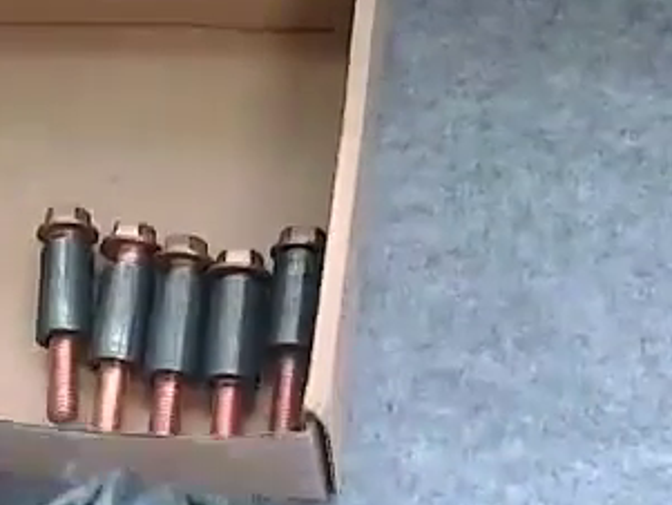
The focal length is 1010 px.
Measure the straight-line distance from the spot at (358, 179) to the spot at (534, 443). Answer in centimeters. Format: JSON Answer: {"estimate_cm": 9.5}
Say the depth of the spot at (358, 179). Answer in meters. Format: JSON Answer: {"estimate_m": 0.284}
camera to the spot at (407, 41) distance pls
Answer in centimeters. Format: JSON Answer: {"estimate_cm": 38.9}
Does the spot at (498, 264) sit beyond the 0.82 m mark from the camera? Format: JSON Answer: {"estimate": false}
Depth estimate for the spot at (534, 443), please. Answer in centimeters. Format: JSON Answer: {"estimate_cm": 30.5}
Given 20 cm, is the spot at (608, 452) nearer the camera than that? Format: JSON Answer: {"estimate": false}
